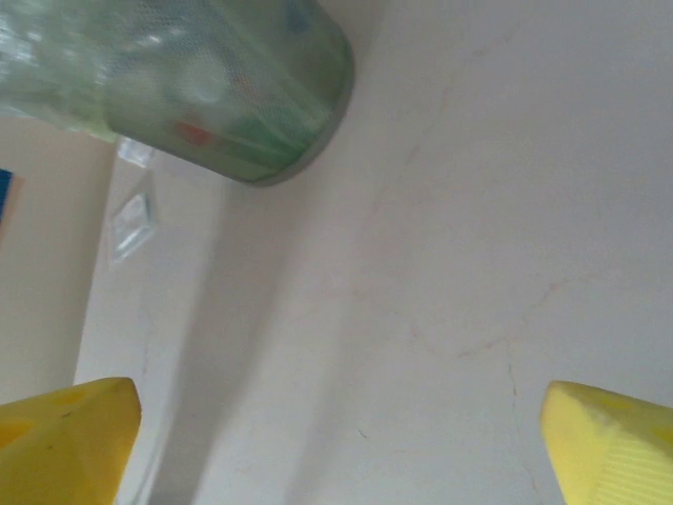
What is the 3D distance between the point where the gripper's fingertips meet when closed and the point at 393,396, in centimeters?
25.3

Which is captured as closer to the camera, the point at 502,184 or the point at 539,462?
the point at 539,462

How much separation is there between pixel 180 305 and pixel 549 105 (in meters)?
0.457

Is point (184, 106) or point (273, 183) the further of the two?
point (273, 183)

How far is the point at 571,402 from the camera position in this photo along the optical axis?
8.3cm

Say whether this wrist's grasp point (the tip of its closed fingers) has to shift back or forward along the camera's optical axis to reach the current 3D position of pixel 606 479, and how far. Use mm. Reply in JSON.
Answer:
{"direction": "back", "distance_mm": 20}

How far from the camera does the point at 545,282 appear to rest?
28.4 centimetres

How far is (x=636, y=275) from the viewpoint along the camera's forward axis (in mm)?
254

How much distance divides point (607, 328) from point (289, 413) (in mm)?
269

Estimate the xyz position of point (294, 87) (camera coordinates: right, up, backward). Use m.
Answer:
(-0.037, 0.154, -0.386)

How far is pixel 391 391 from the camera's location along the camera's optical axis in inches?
13.03

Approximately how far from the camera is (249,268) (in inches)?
18.34

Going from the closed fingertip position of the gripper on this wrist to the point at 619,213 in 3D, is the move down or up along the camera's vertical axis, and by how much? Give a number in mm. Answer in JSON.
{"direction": "up", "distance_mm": 59}

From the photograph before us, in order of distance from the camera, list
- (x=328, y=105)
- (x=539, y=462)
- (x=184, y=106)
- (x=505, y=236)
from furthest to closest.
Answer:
(x=328, y=105), (x=184, y=106), (x=505, y=236), (x=539, y=462)

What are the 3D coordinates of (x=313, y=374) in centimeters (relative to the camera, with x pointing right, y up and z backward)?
(-1.9, -11.2, -38.0)

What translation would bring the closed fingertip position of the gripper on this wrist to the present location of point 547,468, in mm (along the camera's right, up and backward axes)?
(133, -103, -164)

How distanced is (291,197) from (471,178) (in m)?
0.197

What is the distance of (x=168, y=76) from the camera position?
1.022 feet

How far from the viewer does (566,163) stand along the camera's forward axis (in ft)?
0.966

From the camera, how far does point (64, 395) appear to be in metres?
0.083

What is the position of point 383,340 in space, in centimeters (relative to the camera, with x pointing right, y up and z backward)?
(4.1, -7.4, -34.6)

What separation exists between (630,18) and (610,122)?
0.261 feet

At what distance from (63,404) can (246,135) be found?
341 millimetres

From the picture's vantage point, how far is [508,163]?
31.9 cm

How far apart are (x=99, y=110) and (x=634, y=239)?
1.275 ft

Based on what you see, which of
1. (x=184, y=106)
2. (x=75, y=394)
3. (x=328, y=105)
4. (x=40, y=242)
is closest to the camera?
(x=75, y=394)

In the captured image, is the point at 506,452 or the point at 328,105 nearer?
the point at 506,452
